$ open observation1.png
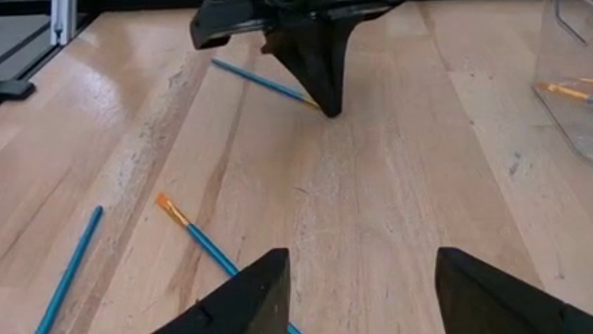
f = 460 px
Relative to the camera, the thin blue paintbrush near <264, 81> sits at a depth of 43.7 cm.
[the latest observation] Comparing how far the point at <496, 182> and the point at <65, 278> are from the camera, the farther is the point at <496, 182>.
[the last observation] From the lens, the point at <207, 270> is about 25.7 cm away.
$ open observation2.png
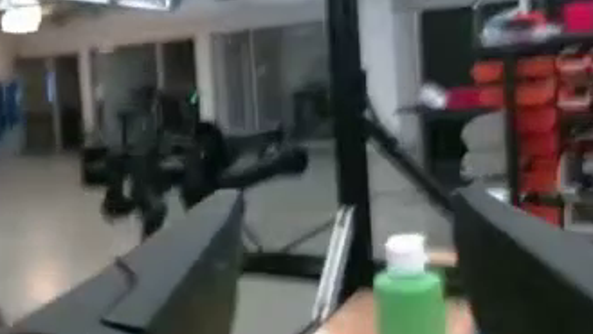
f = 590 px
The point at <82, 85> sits 479.4 cm from the camera.
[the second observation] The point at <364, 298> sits 78.1 cm from the camera.
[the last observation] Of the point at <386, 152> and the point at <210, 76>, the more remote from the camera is the point at <210, 76>.
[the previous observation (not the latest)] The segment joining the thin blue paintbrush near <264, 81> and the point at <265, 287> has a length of 37.2 cm.
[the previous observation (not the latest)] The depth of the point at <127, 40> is 55.3 cm.
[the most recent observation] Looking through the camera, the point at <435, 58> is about 477.7 cm away.
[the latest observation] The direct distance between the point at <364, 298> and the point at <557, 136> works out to 195.8 cm.
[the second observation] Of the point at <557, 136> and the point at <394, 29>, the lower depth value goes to the point at <557, 136>.
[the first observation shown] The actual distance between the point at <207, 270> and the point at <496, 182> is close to 19.6 cm.
